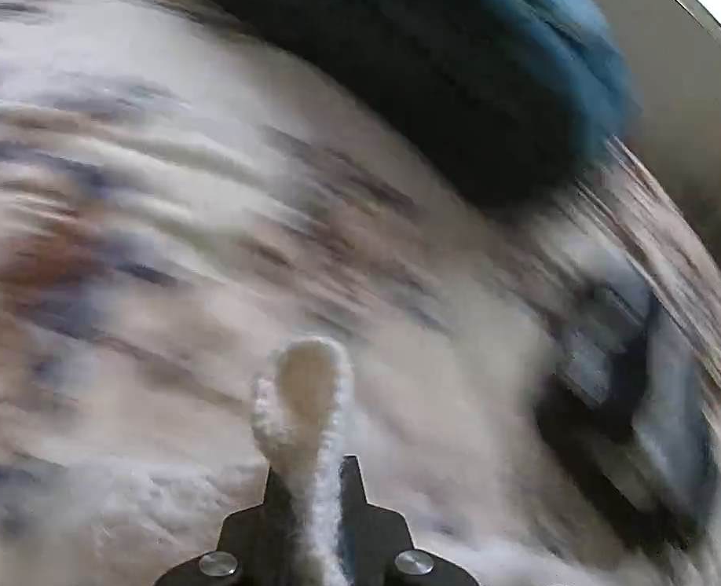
Would the teal cushion at (408, 14) be more than 40 in from the camera in this shot? Yes or no?
no
Measure the straight-line distance from point (460, 227) to point (476, 277). (Unit: inches)
2.5
